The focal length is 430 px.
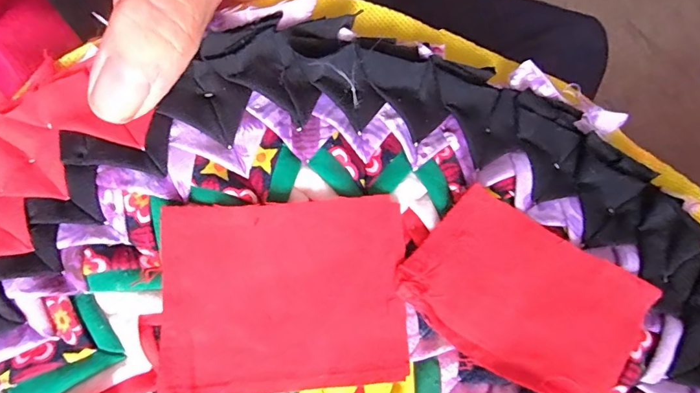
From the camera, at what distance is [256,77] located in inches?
5.20

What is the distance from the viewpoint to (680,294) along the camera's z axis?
14.2 cm

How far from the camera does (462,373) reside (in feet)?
0.44

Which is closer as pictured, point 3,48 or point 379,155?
point 379,155

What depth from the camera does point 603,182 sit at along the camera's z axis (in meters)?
0.15

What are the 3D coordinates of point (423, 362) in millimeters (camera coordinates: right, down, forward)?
(22, 51, 134)

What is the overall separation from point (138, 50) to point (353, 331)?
3.93 inches

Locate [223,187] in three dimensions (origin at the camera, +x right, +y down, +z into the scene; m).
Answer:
(-0.038, -0.003, 0.127)

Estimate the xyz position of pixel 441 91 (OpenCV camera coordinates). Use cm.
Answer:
(3.2, -3.7, 15.2)

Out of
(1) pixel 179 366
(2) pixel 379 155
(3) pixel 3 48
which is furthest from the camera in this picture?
(3) pixel 3 48

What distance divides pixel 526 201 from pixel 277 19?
0.10 meters

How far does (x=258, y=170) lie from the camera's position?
132 mm

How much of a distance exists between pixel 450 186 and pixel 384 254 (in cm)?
3.3

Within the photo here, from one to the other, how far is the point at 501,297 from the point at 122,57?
5.17 inches

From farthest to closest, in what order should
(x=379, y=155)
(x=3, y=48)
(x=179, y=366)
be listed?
(x=3, y=48) > (x=379, y=155) > (x=179, y=366)

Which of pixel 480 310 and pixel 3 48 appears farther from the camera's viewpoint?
pixel 3 48

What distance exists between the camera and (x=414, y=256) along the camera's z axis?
0.14 m

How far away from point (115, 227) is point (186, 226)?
0.87 inches

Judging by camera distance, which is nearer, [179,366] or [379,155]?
[179,366]

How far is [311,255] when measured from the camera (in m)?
0.13

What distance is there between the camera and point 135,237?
0.410ft

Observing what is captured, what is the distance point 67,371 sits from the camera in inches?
4.77

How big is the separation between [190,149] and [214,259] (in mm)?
34
